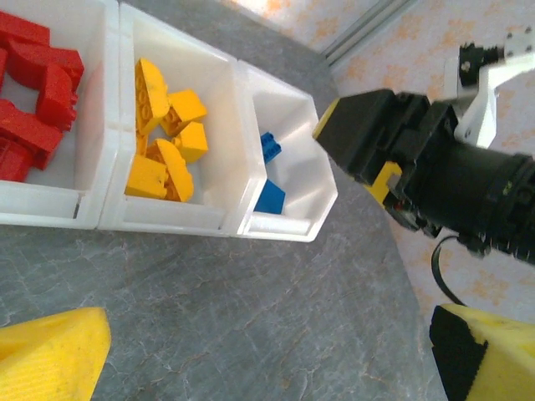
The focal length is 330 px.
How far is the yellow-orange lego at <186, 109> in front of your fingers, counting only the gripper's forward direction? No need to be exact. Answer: 0.27 metres
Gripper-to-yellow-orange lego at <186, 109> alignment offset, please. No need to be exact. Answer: 0.08 metres to the left; 0.01 metres up
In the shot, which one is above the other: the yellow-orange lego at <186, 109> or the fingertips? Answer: the yellow-orange lego at <186, 109>
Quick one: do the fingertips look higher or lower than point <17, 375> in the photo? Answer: higher
